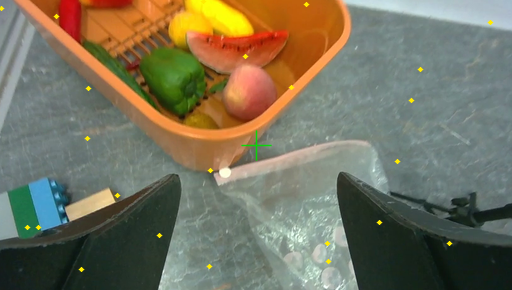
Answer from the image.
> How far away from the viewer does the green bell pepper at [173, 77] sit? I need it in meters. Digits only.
0.34
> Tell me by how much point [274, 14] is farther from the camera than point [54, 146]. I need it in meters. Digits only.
0.06
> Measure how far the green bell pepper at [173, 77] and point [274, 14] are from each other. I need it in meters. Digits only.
0.19
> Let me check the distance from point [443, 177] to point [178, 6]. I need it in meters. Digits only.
0.54
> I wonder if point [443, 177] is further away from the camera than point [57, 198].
Yes.
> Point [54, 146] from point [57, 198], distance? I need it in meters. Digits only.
0.09
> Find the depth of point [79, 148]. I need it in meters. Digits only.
0.36
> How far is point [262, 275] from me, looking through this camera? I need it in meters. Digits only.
0.34
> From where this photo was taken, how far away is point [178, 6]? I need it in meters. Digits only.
0.46
